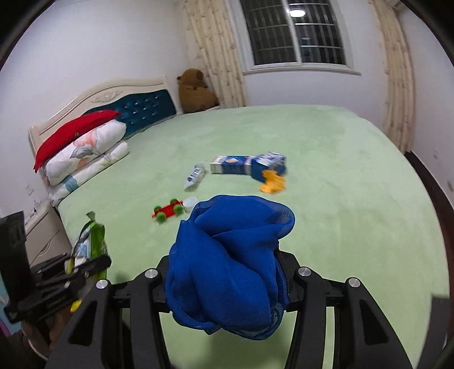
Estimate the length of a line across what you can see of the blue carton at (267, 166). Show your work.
Actual span ≈ 8.8 cm
Opposite edges: (250, 172), (285, 160)
Apparent span = sqrt((285 - 250)^2 + (172 - 160)^2) = 37 px
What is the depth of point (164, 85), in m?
1.801
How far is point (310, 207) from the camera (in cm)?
29.4
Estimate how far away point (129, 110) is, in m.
1.447
